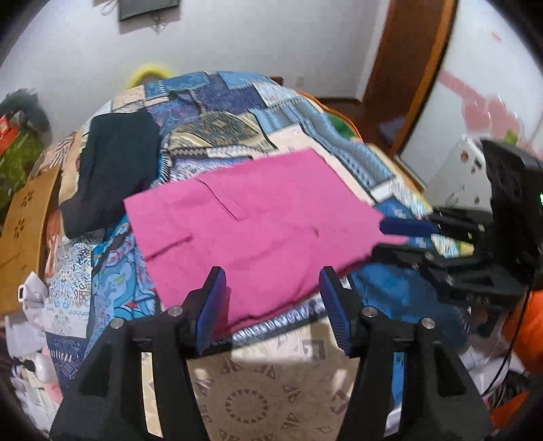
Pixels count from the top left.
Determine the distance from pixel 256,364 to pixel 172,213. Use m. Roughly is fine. Close to 0.17 m.
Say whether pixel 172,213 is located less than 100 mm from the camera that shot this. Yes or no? No
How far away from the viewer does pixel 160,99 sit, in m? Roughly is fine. It's roughly 0.56 m from the lens.
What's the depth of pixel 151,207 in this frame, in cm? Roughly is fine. I'd say 22 cm.
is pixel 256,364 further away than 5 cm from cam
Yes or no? Yes
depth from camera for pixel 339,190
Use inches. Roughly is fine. Roughly 12 in from the viewpoint.
